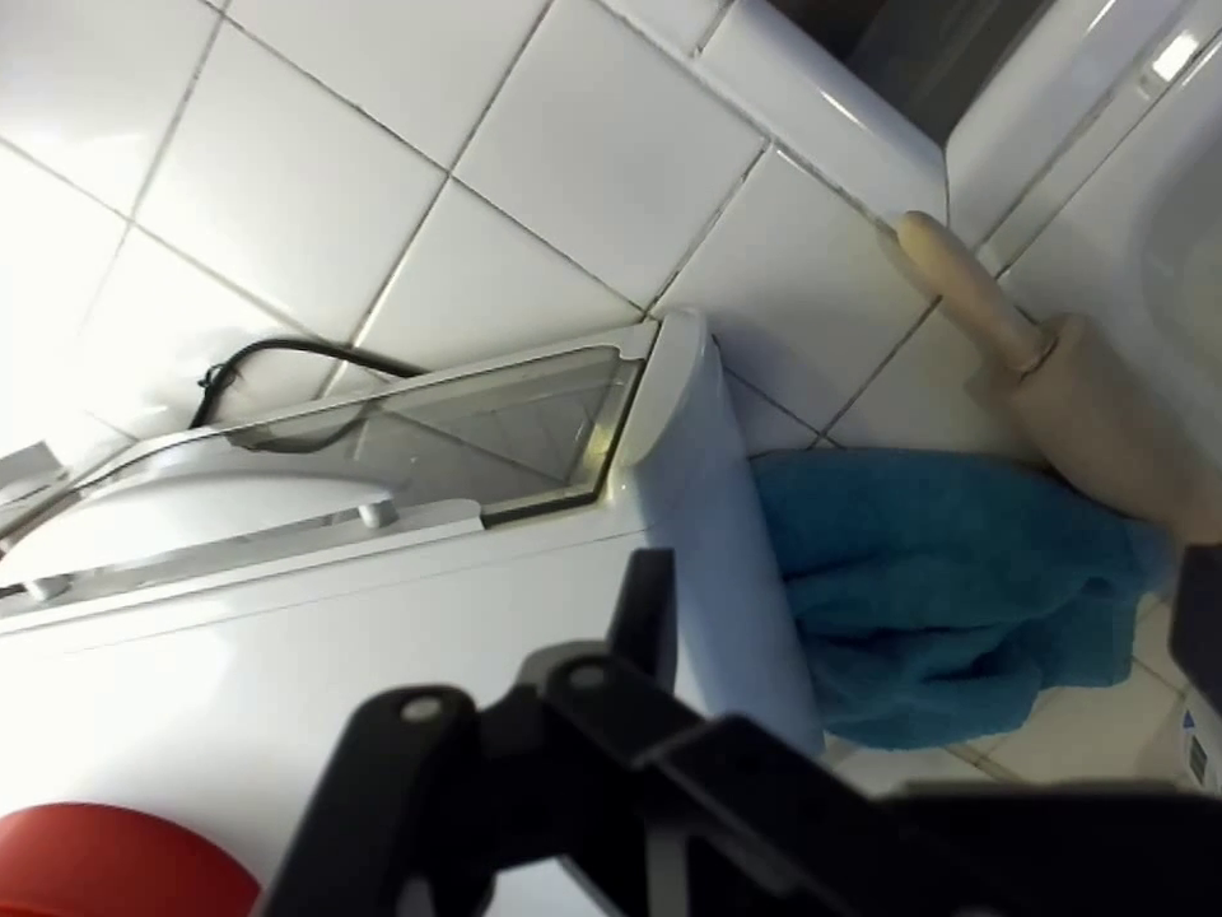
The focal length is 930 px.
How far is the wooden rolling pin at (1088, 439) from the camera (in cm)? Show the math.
Real size ≈ 5.5 cm
Opposite edges: (1055, 469), (1145, 390)
Size in the image = √((1145 − 1055)² + (469 − 390)²) = 120 px
Depth = focal length × real size ÷ size in the image = 930 × 5.5 ÷ 120 = 42.6 cm
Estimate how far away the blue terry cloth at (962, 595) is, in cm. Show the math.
Real size ≈ 15.7 cm
Opposite edges: (962, 455), (962, 740)
Size in the image = 740 − 455 = 285 px
Depth = focal length × real size ÷ size in the image = 930 × 15.7 ÷ 285 = 51.2 cm
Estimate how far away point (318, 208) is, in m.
0.451
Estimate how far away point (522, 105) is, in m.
0.429
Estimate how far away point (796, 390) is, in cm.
48.8
